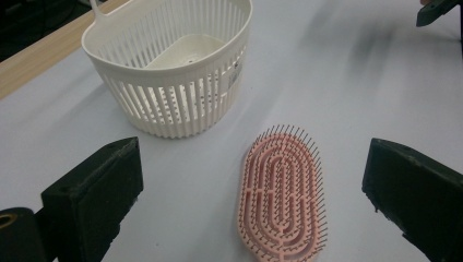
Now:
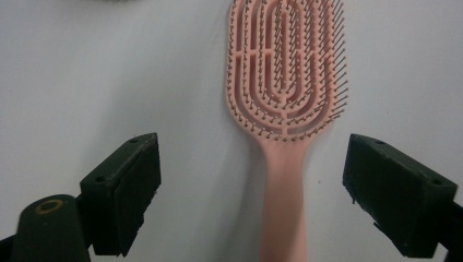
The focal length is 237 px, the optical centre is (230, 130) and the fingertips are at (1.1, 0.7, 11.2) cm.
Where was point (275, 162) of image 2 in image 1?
out of view
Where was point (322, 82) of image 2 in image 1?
[309, 220]
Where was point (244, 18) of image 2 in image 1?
[254, 165]
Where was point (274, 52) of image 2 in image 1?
[275, 193]
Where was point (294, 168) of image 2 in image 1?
out of view
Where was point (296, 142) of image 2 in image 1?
out of view
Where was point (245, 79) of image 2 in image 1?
[253, 210]
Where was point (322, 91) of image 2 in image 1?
[309, 227]
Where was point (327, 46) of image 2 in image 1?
[312, 194]
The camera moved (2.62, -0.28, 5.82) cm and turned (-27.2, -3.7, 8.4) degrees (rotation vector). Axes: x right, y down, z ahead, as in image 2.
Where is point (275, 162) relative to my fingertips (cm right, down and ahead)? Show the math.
In image 1: out of view, so can't triangulate
Depth by eye ≈ 13.2 cm
Right of the camera = (x − centre x) × depth / focal length = (275 − 230) × 13.2 / 237 = 2.5 cm
Down from the camera = (y − centre y) × depth / focal length = (162 − 130) × 13.2 / 237 = 1.8 cm
From the fingertips = (right, down, depth) − fingertips = (2.5, 1.8, 13.2) − (1.1, 0.7, 11.2) = (1.4, 1.1, 2.0) cm
Between the fingers? no
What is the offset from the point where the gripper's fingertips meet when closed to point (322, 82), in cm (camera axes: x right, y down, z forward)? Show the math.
In image 1: (309, 220)
Lens distortion: small
Corrected for the turn = (309, 220) rotated by (27.2, 3.7, -8.4) degrees = (326, 91)
Shift in y = 91 − 82 = 9 px, too small to triangulate
Depth by eye ≈ 15.0 cm
Right of the camera = (x − centre x) × depth / focal length = (322 − 230) × 15.0 / 237 = 5.8 cm
Down from the camera = (y − centre y) × depth / focal length = (82 − 130) × 15.0 / 237 = -3.0 cm
From the fingertips = (right, down, depth) − fingertips = (5.8, -3.0, 15.0) − (1.1, 0.7, 11.2) = (4.7, -3.7, 3.8) cm
Between the fingers? no
